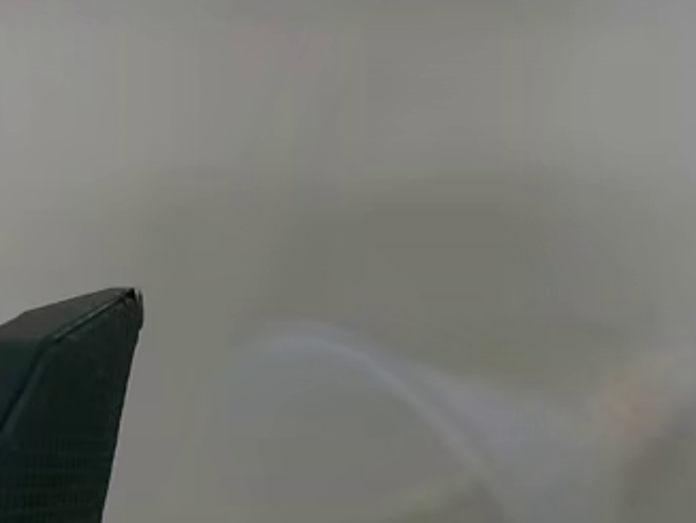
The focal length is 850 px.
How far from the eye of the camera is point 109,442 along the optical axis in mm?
90

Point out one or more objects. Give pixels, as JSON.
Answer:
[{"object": "funnel", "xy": [387, 460]}]

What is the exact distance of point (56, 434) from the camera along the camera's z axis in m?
0.073

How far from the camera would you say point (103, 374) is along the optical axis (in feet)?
0.283

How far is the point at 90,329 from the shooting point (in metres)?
0.083

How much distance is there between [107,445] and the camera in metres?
0.089

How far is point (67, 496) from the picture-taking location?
0.076 metres

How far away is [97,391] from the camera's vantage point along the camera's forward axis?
8.5cm
